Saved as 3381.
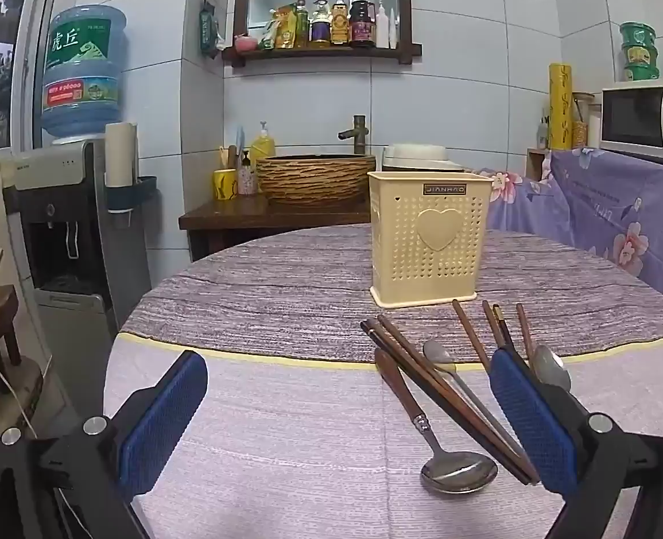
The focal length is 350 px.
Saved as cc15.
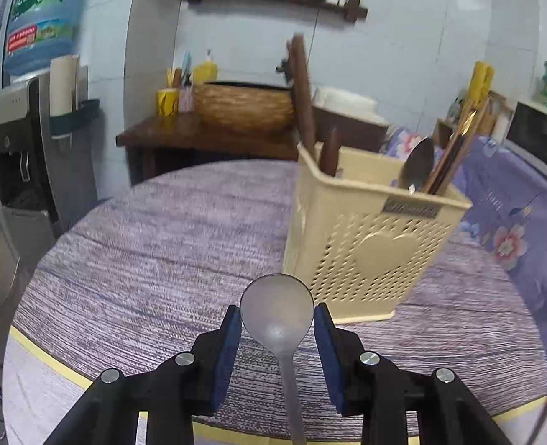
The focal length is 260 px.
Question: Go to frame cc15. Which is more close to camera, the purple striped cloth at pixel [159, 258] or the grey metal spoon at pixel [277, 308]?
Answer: Between the purple striped cloth at pixel [159, 258] and the grey metal spoon at pixel [277, 308], the one that comes first in depth is the grey metal spoon.

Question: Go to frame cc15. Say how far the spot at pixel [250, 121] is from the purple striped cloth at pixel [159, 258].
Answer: The spot at pixel [250, 121] and the purple striped cloth at pixel [159, 258] are 55.4 cm apart.

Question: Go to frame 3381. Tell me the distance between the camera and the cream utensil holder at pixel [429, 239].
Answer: Relative to the camera, the cream utensil holder at pixel [429, 239] sits at a depth of 39.4 cm.

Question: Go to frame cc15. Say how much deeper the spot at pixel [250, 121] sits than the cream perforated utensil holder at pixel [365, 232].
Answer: The additional distance from the camera to the spot at pixel [250, 121], beyond the cream perforated utensil holder at pixel [365, 232], is 54.3 cm.

